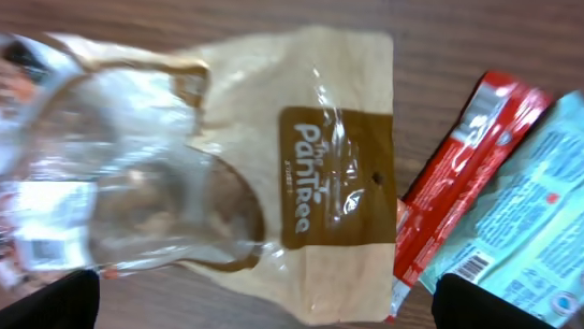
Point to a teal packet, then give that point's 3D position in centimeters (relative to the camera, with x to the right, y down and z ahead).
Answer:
[541,217], at (13.0, 2.8, 19.0)

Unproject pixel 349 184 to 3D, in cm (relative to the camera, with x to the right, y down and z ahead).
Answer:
(2.9, 1.0, 18.1)

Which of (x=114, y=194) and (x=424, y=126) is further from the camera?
(x=424, y=126)

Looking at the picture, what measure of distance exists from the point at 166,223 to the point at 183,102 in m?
0.07

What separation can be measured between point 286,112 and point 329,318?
11.1cm

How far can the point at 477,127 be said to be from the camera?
19.4 centimetres

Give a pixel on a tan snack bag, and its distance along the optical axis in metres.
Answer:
(251,174), 0.173 metres

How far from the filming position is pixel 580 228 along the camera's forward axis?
0.19 meters

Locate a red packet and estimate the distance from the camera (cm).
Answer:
[460, 174], 19.6 cm

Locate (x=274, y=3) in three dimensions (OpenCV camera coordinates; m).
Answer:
(-0.010, -0.088, 0.190)

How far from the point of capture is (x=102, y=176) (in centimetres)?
17.8

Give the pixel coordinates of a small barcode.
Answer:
[465,266]

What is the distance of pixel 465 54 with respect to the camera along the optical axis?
197 mm

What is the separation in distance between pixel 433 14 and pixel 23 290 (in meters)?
0.30

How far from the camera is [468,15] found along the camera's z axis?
0.635 ft

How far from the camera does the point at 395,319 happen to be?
223mm

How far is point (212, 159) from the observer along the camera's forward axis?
180 mm

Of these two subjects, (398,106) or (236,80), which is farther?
(398,106)

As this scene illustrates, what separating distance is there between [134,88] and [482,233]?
203 millimetres

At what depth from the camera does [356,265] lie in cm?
18.5
